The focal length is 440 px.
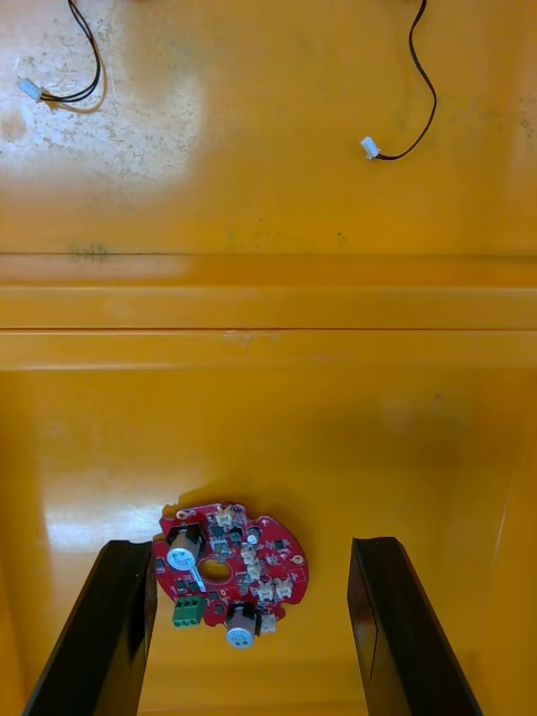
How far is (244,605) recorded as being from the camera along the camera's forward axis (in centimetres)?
25.7

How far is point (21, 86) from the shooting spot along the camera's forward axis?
183mm

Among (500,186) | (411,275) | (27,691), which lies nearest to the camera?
(411,275)

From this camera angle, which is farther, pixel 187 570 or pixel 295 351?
pixel 187 570

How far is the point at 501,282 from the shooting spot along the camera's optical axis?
0.165m

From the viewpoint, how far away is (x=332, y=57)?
18.6cm

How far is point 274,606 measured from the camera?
10.15 inches

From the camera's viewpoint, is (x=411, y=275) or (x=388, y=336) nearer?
(x=388, y=336)

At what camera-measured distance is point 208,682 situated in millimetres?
293

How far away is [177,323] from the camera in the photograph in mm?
153

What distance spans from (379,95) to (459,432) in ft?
0.580

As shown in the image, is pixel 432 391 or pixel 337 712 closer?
pixel 432 391

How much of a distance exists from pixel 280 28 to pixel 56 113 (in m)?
0.102

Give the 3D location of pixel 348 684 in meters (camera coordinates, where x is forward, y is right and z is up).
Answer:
(0.298, 0.062, -0.231)

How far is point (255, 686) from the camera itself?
0.295 m

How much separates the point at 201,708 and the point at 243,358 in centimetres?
28.6

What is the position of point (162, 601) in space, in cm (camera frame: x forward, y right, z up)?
(27.0, -5.9, -15.7)

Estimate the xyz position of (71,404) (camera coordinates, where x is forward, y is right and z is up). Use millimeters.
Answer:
(230, -98, -30)

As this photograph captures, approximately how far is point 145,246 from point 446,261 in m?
0.144

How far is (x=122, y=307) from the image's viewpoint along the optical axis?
0.151 m

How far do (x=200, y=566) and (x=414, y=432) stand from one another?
14.5 centimetres

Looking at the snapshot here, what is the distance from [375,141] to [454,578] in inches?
10.33

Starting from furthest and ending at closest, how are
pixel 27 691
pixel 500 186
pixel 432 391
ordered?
pixel 27 691
pixel 432 391
pixel 500 186
